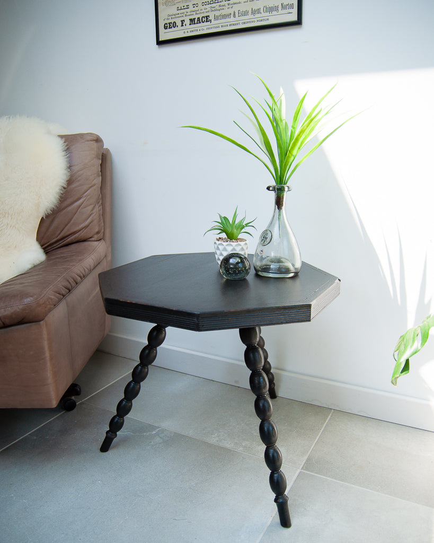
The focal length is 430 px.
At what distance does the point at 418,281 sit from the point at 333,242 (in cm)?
29

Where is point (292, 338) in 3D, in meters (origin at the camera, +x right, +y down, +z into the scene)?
(0.28, 0.25, 1.58)

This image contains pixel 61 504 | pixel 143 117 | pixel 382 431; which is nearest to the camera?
pixel 61 504

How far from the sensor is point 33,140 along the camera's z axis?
5.04 ft

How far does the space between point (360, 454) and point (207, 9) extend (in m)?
1.54

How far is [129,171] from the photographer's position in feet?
5.87

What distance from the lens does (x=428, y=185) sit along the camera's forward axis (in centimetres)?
129

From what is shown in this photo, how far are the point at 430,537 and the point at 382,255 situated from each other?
77 cm

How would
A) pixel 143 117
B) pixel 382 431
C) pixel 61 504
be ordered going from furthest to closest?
pixel 143 117 → pixel 382 431 → pixel 61 504

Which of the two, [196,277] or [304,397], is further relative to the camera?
[304,397]

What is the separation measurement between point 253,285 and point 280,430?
585 millimetres

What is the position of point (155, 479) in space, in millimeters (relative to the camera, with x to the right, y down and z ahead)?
(-171, 571, 1188)

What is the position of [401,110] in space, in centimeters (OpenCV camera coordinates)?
(55, -48, 129)

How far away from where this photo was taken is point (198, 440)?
4.45ft

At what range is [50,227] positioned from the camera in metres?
1.60

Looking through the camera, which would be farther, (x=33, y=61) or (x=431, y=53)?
(x=33, y=61)

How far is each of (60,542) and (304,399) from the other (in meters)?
0.91

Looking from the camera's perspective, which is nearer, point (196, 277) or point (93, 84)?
point (196, 277)

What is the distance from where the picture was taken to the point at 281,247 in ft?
3.76

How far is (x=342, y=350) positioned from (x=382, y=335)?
0.48 ft

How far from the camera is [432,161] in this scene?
50.3 inches

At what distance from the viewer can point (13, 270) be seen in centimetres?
143

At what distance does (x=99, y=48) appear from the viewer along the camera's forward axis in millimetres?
1762
